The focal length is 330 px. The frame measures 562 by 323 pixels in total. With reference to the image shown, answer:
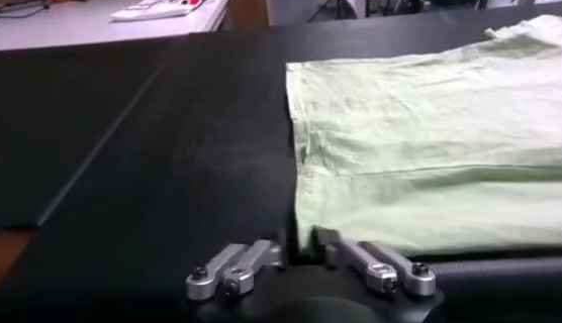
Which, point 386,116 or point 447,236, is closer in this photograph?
point 447,236

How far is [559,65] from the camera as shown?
1.351 ft

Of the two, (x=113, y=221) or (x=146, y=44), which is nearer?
(x=113, y=221)

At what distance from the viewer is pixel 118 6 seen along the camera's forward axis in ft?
3.160

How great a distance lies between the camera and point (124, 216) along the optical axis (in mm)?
273

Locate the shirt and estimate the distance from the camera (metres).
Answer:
[448, 141], 0.299 metres

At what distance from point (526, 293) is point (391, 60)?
335mm

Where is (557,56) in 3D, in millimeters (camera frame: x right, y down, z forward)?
(371, -141, 433)

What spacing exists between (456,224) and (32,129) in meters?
0.479

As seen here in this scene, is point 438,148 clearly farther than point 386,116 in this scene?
No

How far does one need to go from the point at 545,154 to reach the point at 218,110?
33.4 centimetres

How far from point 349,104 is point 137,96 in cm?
29.0

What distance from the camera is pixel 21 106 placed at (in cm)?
47.2

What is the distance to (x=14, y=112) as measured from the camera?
0.459m

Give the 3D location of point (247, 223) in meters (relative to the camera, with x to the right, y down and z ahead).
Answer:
(-0.026, 0.047, 0.256)

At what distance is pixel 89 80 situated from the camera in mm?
525

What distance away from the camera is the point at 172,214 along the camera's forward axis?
271 millimetres

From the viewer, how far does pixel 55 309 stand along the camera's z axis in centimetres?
21.9
